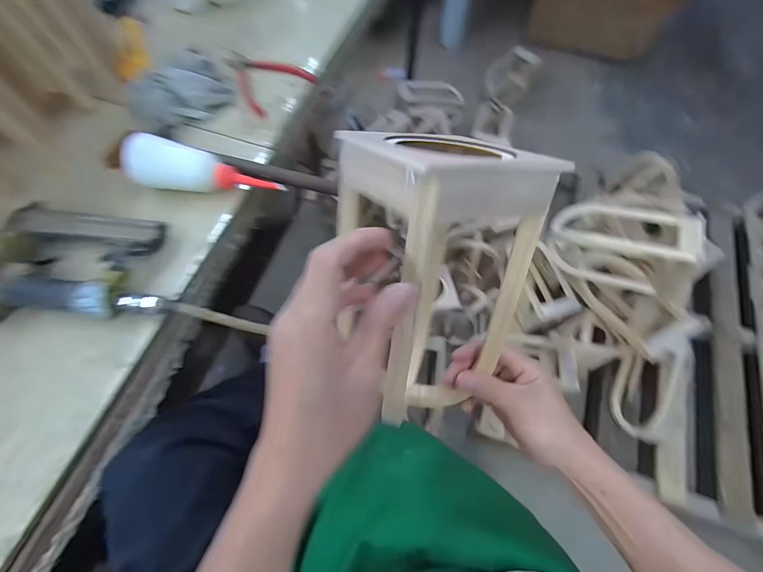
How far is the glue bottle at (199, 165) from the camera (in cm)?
45.5
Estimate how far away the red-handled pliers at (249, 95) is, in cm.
57.2
